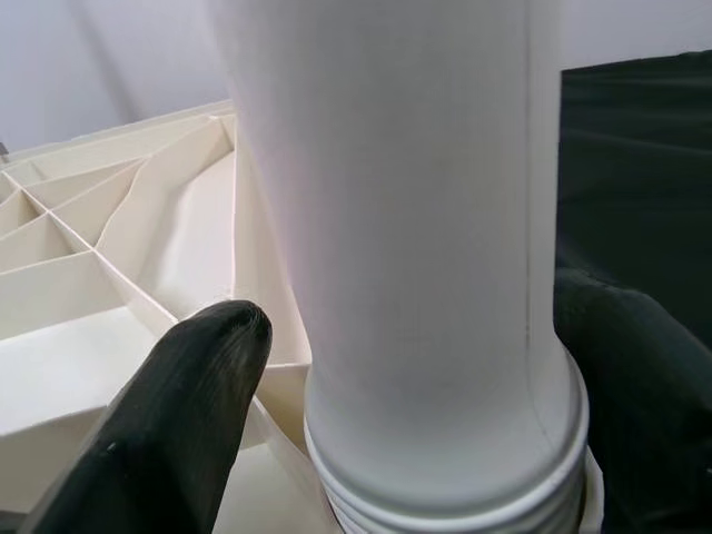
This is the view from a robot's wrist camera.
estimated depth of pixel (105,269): 21.6 cm
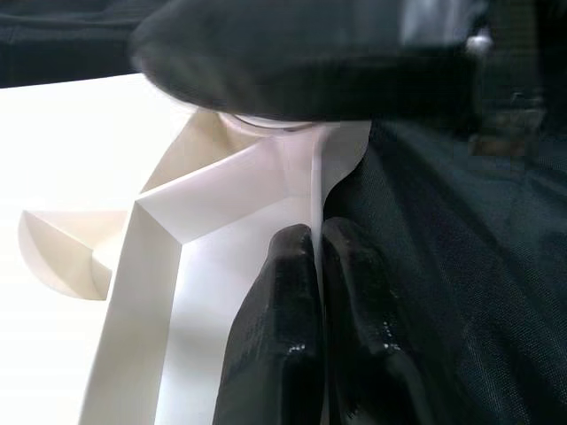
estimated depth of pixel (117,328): 9.2 cm
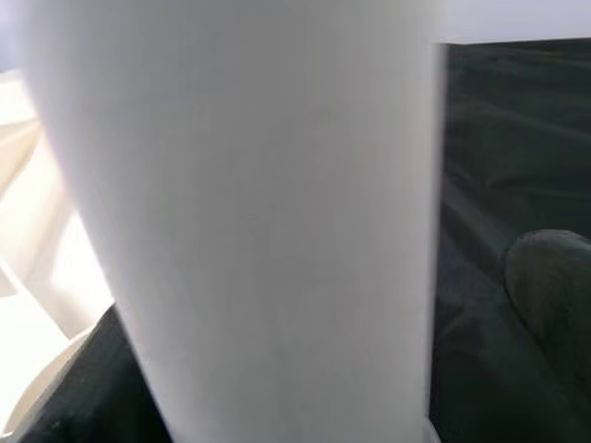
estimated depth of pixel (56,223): 27.3 cm
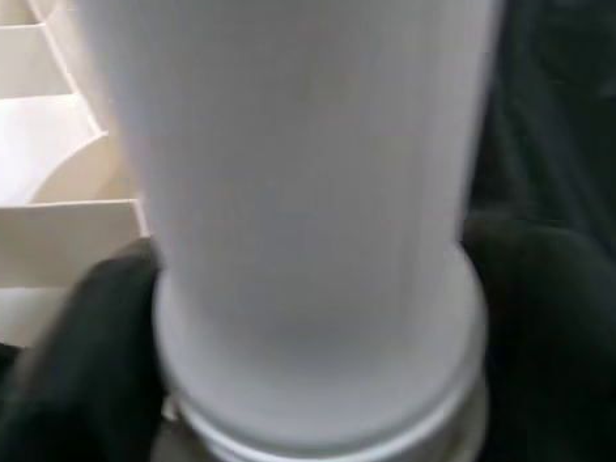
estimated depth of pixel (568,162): 19.8 cm
